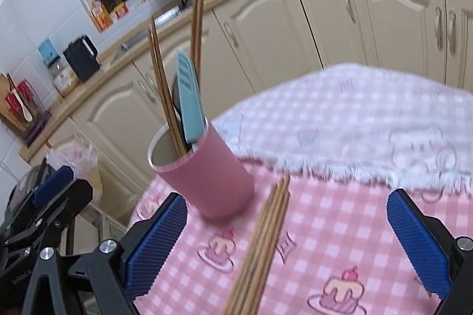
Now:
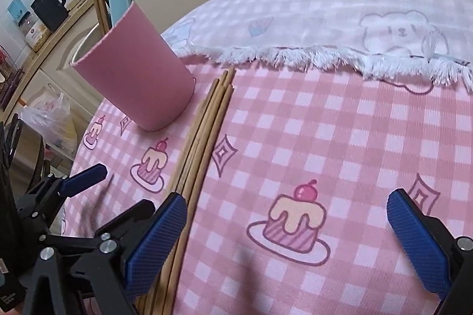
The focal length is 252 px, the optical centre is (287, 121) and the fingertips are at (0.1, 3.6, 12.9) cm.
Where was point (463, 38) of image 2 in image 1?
[468, 149]
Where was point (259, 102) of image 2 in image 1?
[312, 207]
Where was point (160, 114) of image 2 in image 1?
[227, 210]
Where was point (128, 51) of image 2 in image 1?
[207, 165]
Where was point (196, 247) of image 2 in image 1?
[266, 313]
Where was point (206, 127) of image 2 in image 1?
[271, 225]
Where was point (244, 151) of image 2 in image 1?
[303, 245]
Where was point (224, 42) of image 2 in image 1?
[276, 147]
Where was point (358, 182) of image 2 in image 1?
[386, 267]
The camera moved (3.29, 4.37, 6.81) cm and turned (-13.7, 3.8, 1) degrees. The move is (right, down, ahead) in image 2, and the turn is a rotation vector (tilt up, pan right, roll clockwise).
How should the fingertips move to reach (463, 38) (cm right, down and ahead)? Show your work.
Same point in image 1: (468, 149)
Lens distortion: too large to triangulate
Estimated depth ≈ 17.1 cm
Right of the camera ≈ 15.2 cm
Down from the camera ≈ -7.2 cm
From the fingertips = (right, down, depth) − fingertips = (15.2, -7.2, 17.1) − (0.1, 3.6, 12.9) = (15.1, -10.8, 4.2) cm
Would the fingertips close on that exact spot? no
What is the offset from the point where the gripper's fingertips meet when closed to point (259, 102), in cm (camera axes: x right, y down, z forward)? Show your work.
Same point in image 1: (312, 207)
Lens distortion: too large to triangulate
Estimated depth ≈ 20.4 cm
Right of the camera = (x − centre x) × depth ÷ focal length = (259 − 287) × 20.4 ÷ 252 = -2.3 cm
Down from the camera = (y − centre y) × depth ÷ focal length = (102 − 121) × 20.4 ÷ 252 = -1.5 cm
From the fingertips = (right, down, depth) − fingertips = (-2.3, -1.5, 20.4) − (0.1, 3.6, 12.9) = (-2.4, -5.1, 7.5) cm
Would the fingertips close on that exact spot? no
